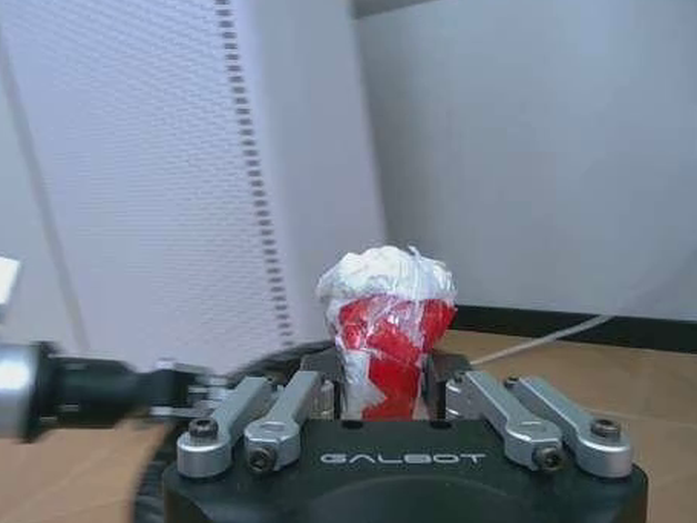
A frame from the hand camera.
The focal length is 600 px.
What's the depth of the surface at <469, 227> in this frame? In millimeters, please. Approx. 1245 millimeters
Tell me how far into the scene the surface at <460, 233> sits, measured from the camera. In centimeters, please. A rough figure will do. Approx. 126 centimeters
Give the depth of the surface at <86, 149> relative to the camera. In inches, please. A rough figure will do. Approx. 39 inches
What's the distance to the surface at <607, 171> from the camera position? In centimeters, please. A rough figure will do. Approx. 106 centimeters
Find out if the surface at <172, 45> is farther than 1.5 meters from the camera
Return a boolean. False
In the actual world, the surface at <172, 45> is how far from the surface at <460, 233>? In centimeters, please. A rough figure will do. Approx. 70 centimeters
